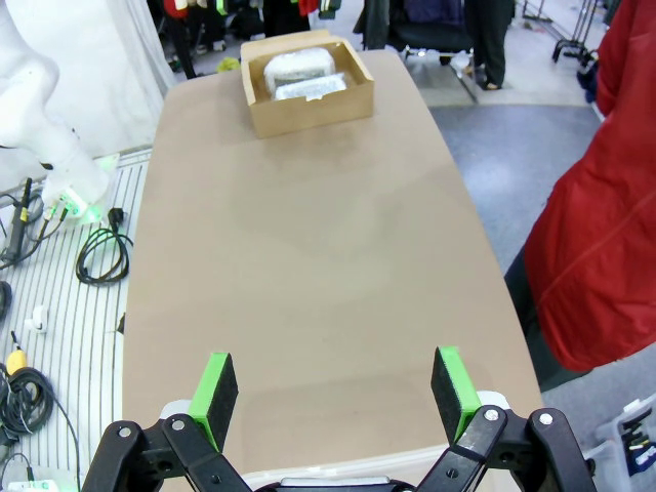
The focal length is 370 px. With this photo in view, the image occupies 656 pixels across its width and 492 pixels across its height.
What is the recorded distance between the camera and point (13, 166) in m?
1.591

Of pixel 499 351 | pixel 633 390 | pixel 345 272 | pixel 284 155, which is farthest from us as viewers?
pixel 633 390

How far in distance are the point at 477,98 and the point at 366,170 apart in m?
1.941

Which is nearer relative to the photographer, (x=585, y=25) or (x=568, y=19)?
(x=585, y=25)

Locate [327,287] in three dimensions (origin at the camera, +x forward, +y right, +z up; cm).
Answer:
(54.3, -0.1, -5.1)

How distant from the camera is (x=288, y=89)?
2.306 feet

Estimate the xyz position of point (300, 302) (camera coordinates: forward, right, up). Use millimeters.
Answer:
(533, -39, -72)

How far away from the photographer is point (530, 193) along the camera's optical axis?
1.752 meters

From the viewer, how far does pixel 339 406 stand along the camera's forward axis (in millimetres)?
455

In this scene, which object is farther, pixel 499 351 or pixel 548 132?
pixel 548 132

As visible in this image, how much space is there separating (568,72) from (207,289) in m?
3.239

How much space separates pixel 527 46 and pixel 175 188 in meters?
3.226

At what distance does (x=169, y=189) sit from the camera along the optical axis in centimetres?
66.4

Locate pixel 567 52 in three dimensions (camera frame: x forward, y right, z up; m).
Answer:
(2.496, 2.135, 1.784)

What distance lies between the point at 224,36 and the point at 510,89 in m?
2.276

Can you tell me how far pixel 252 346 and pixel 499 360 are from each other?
346mm

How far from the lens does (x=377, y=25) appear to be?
1899 millimetres

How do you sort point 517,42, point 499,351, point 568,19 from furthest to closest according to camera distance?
point 568,19 → point 517,42 → point 499,351

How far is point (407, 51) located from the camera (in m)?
2.376

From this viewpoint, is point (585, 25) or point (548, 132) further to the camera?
point (585, 25)

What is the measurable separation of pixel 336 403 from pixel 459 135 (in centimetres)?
189.3

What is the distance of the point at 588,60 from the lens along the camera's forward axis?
2.367m

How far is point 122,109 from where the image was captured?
1712 mm
